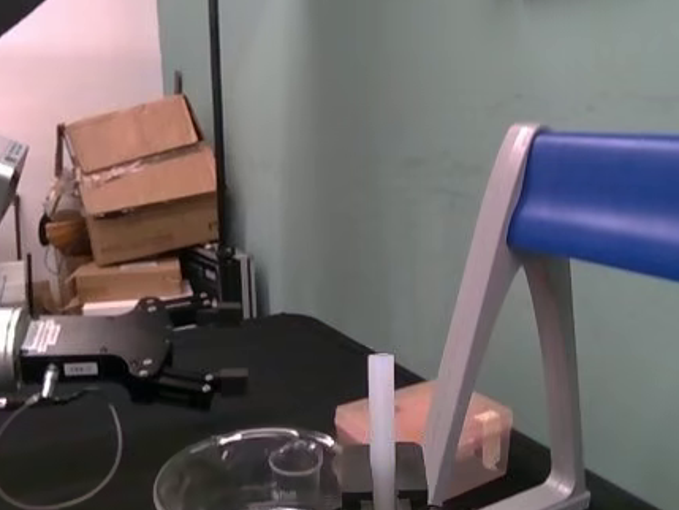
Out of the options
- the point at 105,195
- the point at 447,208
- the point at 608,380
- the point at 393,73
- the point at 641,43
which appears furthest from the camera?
the point at 105,195

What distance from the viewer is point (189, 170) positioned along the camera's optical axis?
1.823 metres

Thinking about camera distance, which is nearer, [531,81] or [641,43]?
[641,43]

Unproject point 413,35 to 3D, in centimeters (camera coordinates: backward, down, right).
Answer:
(-105.8, -37.6, 12.7)

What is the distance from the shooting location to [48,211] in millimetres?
1935

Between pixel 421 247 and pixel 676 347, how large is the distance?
1.595 feet

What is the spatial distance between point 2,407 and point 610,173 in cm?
43.7

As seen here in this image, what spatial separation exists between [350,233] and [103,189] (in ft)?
2.656

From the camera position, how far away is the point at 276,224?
1.698 metres

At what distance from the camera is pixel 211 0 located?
3.792ft

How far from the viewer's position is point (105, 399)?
62.5 cm

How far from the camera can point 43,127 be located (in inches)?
95.77

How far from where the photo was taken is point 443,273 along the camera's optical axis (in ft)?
3.512

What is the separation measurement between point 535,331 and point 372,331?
1.529 ft

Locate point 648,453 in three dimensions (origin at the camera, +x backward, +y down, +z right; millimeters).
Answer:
(-764, 244, 379)

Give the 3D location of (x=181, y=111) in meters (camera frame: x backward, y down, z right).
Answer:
(-1.823, -0.421, -0.465)

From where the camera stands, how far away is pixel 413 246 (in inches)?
44.78

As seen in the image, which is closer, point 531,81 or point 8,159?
point 8,159

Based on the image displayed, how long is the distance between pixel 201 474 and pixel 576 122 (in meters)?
0.664

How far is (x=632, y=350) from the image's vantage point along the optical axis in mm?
764

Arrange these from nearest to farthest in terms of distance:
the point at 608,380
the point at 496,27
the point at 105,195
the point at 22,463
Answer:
the point at 22,463 → the point at 608,380 → the point at 496,27 → the point at 105,195

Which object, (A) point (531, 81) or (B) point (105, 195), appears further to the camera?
(B) point (105, 195)

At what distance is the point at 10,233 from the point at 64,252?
461 mm
